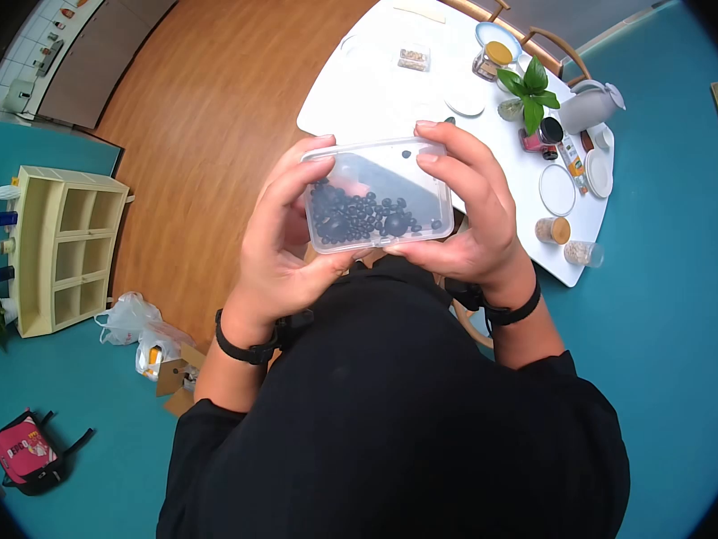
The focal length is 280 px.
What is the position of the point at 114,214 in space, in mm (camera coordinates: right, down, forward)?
(-1730, -398, 1348)

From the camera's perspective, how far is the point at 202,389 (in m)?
0.300

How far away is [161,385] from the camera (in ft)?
3.937

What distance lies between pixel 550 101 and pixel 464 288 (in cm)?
74.0

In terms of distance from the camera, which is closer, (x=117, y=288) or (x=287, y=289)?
(x=287, y=289)

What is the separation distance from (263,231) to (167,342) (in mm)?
1631

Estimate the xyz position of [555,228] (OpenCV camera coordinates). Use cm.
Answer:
(63.0, -13.4, 71.3)

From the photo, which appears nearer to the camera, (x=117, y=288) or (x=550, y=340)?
(x=550, y=340)

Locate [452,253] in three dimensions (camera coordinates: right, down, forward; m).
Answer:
(0.072, -0.013, 0.205)

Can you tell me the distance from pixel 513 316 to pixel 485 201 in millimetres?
176

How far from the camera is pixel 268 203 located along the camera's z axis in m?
0.166

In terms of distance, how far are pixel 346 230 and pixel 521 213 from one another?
2.708 ft

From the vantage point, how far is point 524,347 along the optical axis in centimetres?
28.6

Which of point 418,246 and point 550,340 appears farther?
point 550,340

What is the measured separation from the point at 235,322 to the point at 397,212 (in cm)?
18.2

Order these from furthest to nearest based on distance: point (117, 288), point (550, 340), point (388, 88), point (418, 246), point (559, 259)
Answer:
point (117, 288) → point (559, 259) → point (388, 88) → point (550, 340) → point (418, 246)

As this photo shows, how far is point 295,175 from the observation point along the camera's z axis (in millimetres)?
162

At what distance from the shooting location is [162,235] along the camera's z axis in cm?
151.7

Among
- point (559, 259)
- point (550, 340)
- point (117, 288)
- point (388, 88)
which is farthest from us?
point (117, 288)

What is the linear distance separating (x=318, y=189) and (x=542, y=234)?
0.894 m

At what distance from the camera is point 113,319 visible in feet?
4.142

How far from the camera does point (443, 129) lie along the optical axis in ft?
0.526

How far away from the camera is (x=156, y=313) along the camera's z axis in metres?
1.540
